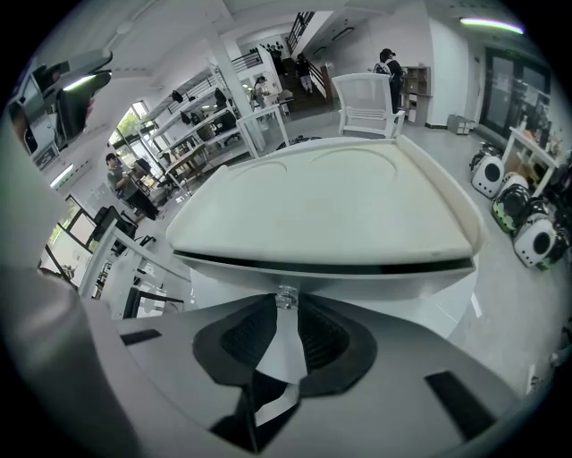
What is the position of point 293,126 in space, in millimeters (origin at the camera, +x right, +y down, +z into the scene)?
(138, -2311, 2652)

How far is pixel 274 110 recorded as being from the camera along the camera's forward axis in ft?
4.724

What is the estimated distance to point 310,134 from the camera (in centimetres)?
240.8

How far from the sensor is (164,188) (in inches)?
111.57

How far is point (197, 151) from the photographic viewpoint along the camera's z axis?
1877 mm

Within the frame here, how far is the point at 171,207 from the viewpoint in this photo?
2.478m

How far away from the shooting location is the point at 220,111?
1797 millimetres

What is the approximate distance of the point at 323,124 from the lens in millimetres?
2623

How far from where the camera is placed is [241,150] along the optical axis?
2.565 metres

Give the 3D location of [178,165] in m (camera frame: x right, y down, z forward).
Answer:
(-1.827, -1.056, 1.776)

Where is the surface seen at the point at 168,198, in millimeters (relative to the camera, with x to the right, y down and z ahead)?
(-3339, -841, 3022)

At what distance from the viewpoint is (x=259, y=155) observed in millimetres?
2438
